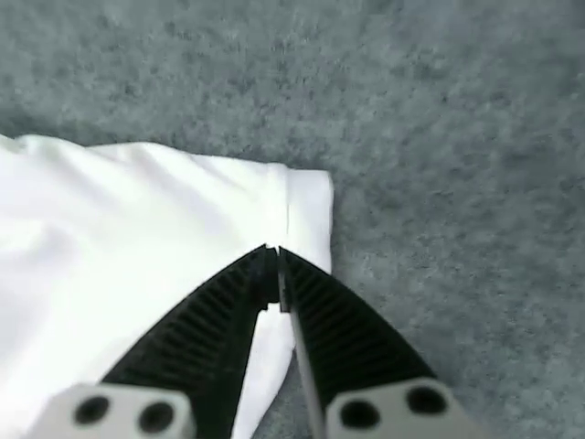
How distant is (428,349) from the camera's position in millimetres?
199

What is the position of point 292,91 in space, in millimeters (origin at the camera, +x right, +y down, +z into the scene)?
(3, -49, 169)

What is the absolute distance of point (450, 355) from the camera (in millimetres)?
200

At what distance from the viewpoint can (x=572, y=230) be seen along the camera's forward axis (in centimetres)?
19.3

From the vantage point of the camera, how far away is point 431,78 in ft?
0.561

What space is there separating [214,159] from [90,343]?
0.299 feet

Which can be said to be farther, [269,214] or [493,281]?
[493,281]

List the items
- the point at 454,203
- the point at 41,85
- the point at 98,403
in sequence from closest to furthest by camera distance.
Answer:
the point at 98,403, the point at 41,85, the point at 454,203

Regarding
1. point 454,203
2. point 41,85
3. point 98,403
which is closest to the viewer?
point 98,403

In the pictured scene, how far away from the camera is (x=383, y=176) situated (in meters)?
0.179

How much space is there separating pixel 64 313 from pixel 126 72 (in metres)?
0.100

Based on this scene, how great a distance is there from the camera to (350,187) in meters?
0.179

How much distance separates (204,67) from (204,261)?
0.254 feet

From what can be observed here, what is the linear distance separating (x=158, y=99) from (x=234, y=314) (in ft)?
0.331

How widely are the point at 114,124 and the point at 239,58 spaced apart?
5.6 cm

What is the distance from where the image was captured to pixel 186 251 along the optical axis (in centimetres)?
16.9

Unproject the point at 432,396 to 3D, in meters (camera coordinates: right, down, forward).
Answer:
(0.027, 0.034, 0.077)

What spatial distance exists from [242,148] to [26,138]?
0.272 ft

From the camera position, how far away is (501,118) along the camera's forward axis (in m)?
0.178

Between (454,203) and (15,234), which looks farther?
(454,203)

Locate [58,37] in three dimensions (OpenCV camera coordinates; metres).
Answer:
(-0.086, -0.066, 0.157)

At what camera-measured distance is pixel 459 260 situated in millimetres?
190

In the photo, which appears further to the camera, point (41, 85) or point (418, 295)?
point (418, 295)
